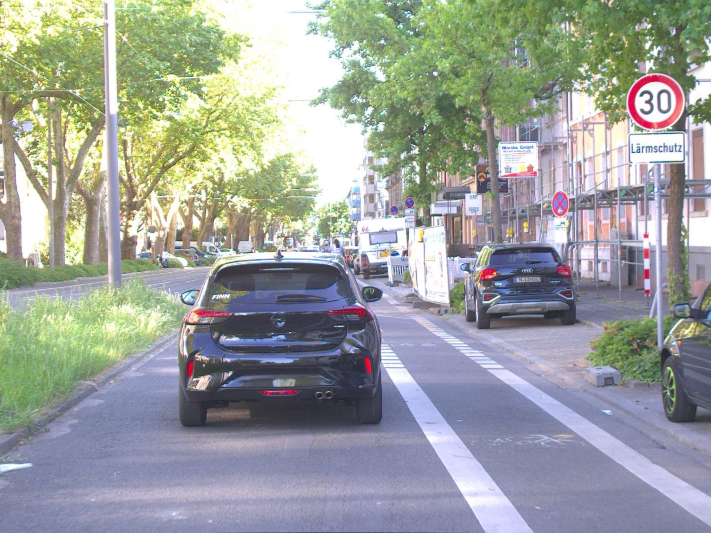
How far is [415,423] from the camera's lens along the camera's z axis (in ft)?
43.0

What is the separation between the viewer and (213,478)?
9.99 meters

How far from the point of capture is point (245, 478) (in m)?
9.98

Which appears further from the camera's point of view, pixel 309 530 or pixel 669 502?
pixel 669 502

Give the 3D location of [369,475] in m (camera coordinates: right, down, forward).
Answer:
(0.09, 1.37, 10.05)

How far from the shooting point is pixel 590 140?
1832 inches

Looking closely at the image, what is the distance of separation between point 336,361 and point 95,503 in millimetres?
3168

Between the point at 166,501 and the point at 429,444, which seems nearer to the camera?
the point at 166,501

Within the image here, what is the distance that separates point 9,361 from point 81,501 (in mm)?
4790

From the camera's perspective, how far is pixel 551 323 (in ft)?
93.2

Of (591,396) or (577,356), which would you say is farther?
(577,356)

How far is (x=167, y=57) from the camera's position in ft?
204

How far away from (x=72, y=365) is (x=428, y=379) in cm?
428

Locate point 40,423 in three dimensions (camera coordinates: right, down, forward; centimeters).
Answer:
(-248, 123, 1197)

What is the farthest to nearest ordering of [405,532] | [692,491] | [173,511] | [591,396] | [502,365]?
1. [502,365]
2. [591,396]
3. [692,491]
4. [173,511]
5. [405,532]

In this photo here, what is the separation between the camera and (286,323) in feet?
39.0

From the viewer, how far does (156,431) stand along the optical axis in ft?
40.9

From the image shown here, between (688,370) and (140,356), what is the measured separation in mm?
8631

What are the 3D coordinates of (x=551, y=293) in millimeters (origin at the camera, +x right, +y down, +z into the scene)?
(3452, 472, 26832)

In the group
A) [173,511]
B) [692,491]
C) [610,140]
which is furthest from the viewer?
[610,140]

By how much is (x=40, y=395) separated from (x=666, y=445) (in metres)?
5.18

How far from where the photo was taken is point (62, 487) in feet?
31.4

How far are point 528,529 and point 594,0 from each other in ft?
27.2
